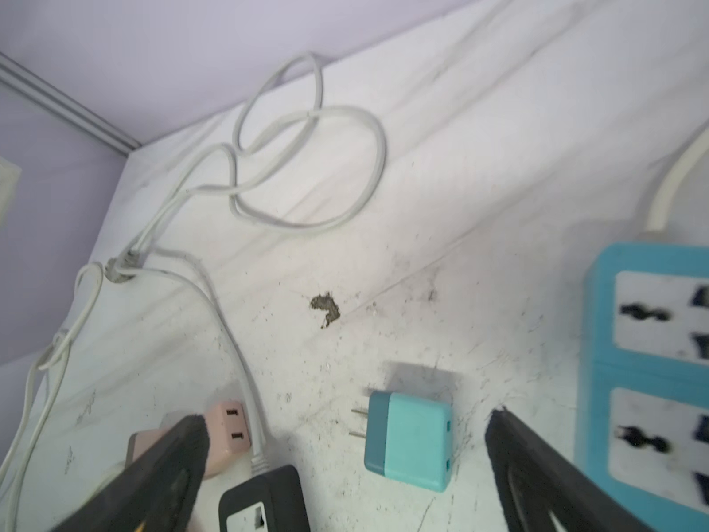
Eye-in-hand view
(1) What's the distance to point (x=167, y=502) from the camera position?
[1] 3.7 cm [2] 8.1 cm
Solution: 2
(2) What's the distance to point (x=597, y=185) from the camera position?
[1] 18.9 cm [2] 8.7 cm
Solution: 1
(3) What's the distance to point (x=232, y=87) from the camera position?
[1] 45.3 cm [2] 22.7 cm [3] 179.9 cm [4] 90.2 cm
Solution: 1
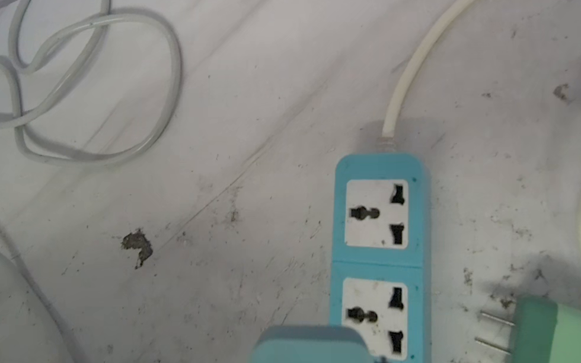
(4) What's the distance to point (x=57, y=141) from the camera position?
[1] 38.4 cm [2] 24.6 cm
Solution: 1
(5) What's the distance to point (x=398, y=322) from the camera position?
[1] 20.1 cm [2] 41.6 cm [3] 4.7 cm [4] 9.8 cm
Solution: 1
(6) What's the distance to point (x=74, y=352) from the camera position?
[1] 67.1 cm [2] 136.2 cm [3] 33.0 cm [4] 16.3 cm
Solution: 3
